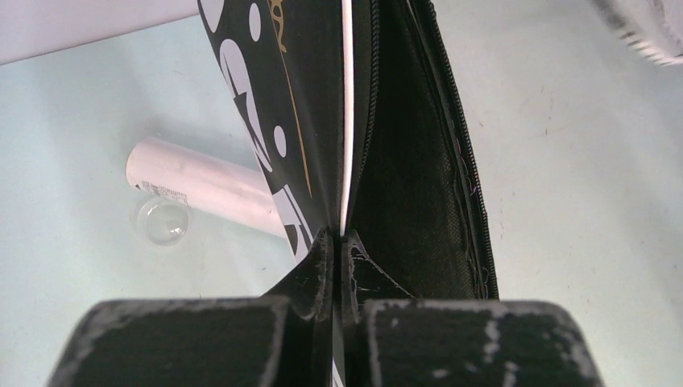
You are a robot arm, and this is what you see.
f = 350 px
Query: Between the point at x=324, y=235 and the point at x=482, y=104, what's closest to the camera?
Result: the point at x=324, y=235
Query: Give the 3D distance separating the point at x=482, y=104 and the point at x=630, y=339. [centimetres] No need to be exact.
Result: about 34 cm
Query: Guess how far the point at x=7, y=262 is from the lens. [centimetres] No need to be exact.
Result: about 42 cm
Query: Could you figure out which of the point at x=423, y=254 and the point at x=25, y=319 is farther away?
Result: the point at x=25, y=319
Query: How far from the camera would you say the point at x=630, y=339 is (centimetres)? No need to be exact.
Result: about 41 cm
